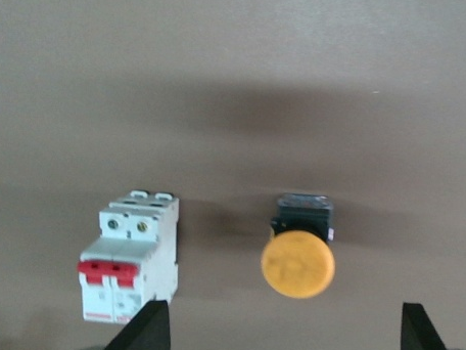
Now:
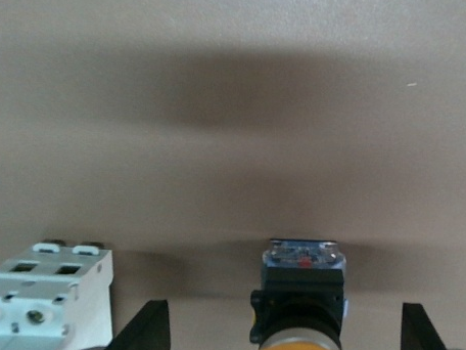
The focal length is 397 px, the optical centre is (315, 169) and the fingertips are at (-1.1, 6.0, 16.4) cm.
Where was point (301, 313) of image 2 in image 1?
[301, 226]
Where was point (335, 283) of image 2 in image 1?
[324, 216]
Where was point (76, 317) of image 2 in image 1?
[162, 232]
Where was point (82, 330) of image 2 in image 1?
[163, 243]
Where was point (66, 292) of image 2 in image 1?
[158, 214]
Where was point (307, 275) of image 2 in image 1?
[306, 211]
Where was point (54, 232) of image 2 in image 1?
[143, 186]
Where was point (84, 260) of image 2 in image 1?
[163, 201]
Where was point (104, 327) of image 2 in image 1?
[172, 249]
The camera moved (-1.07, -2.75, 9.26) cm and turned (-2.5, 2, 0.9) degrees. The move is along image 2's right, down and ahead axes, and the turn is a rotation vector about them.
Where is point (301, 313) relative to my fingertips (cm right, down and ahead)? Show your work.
Match in image 1: (301, 226)
Lens distortion: small
With the camera's turn undone = (301, 226) rotated by (2.5, -2, -0.9) degrees = (288, 209)
Shift in y = 209 - 313 = -104 px
Pixels from centre = 209 - 169 = 40 px
Depth = (focal length * move down - pixels from centre * move ahead) / shift = (397 * (-2.75) - 40 * 9.26) / (-104) = (-1091.75 - 370.4) / (-104) = -1462.15 / (-104) = 14.1 cm
Right of the camera = (x - centre x) * depth / focal length = (301 - 315) * 14.1 / 397 = -0.5 cm
Down from the camera = (y - centre y) * depth / focal length = (313 - 169) * 14.1 / 397 = 5.1 cm
Offset = (right, down, depth) - fingertips = (-0.5, 5.1, 14.1) - (-1.1, 6.0, 16.4) = (0.6, -0.9, -2.3) cm
Would closing now pinch that exact spot? maybe
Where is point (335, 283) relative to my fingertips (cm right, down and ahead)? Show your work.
Match in image 1: (324, 216)
Lens distortion: small
With the camera's turn undone = (324, 216) rotated by (2.5, -2, -0.9) degrees = (311, 198)
Shift in y = 198 - 283 = -85 px
Pixels from centre = 198 - 169 = 29 px
Depth = (focal length * move down - pixels from centre * move ahead) / shift = (397 * (-2.75) - 29 * 9.26) / (-85) = (-1091.75 - 268.54) / (-85) = -1360.29 / (-85) = 16.0 cm
Right of the camera = (x - centre x) * depth / focal length = (335 - 315) * 16.0 / 397 = 0.8 cm
Down from the camera = (y - centre y) * depth / focal length = (283 - 169) * 16.0 / 397 = 4.6 cm
Offset = (right, down, depth) - fingertips = (0.8, 4.6, 16.0) - (-1.1, 6.0, 16.4) = (1.9, -1.4, -0.4) cm
Would closing now pinch that exact spot? maybe
